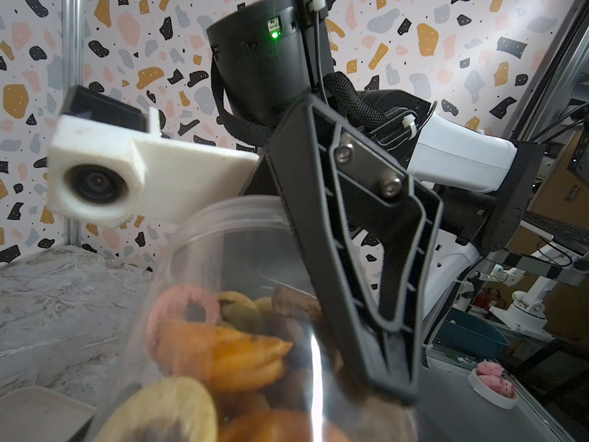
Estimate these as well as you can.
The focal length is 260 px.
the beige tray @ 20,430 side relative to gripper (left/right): Left
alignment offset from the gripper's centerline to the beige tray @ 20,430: 12 inches to the left; 10 inches down
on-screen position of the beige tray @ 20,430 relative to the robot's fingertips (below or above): Below
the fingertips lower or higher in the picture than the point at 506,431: Higher
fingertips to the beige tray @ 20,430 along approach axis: 5 inches
